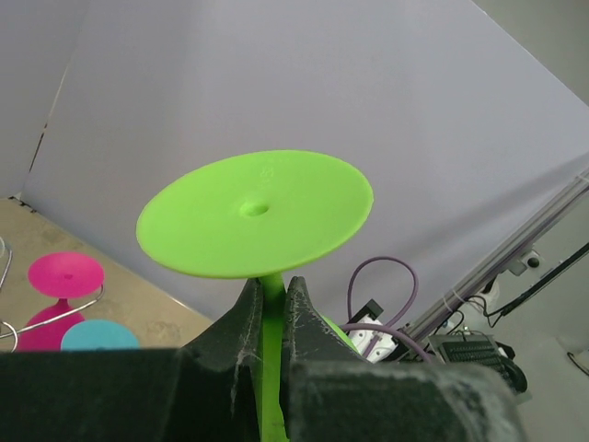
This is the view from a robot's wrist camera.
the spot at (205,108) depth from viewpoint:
0.774 metres
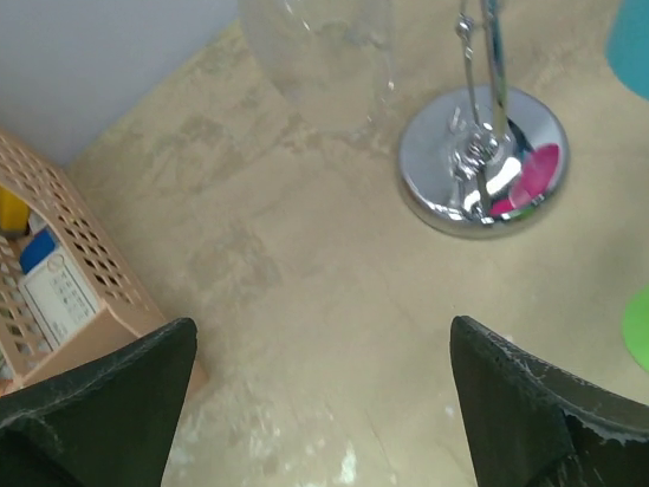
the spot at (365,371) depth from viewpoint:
0.365 metres
